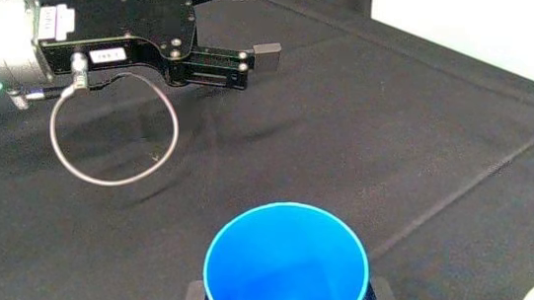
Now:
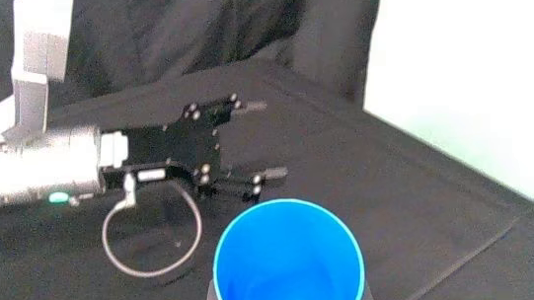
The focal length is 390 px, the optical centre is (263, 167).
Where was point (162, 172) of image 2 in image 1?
[121, 51]
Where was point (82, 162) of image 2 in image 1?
[12, 36]
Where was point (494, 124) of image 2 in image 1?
[518, 38]
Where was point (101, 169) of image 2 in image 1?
[39, 44]
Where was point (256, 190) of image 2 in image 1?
[242, 68]
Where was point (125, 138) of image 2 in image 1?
[72, 11]
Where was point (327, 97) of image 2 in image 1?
[329, 7]
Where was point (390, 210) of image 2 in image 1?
[408, 115]
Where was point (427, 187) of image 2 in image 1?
[451, 90]
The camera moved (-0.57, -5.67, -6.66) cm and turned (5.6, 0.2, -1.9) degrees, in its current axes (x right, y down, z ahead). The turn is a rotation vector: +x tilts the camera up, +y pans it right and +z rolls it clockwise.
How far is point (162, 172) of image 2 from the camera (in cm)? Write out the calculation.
In image 1: (121, 51)
Lens distortion: small
With the camera's turn undone = (121, 51) rotated by (-5.6, -0.2, 1.9) degrees = (126, 87)
Parallax in y = 87 - 172 = -85 px
Pixels from centre = 87 - 167 = -80 px
Depth = (focal length * move down - pixels from centre * move ahead) / parallax = (390 * (-5.67) - (-80) * (-6.66)) / (-85) = (-2211.3 - 532.8) / (-85) = -2744.1 / (-85) = 32.3 cm
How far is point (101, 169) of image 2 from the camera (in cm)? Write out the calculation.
In image 1: (39, 44)
Lens distortion: small
With the camera's turn undone = (39, 44) rotated by (-5.6, -0.2, 1.9) degrees = (47, 77)
Parallax in y = 77 - 169 = -92 px
Pixels from centre = 77 - 167 = -90 px
Depth = (focal length * move down - pixels from centre * move ahead) / parallax = (390 * (-5.67) - (-90) * (-6.66)) / (-92) = (-2211.3 - 599.4) / (-92) = -2810.7 / (-92) = 30.6 cm
